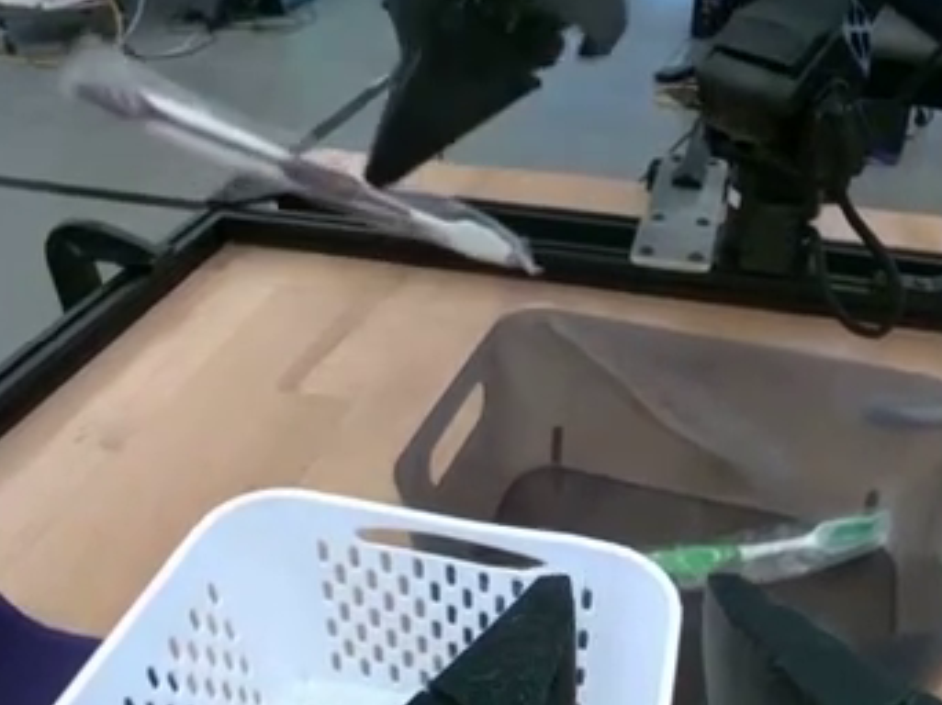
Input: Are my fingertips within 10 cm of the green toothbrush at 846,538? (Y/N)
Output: N.
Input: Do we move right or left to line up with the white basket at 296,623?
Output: Left.
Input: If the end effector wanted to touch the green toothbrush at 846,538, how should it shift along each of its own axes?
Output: Right by 4.5 in, down by 4.2 in, forward by 9.5 in.
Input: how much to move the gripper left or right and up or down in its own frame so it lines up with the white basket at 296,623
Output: Left by 3.8 in, down by 4.1 in.
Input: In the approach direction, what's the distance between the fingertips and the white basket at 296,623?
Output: 6.7 in.
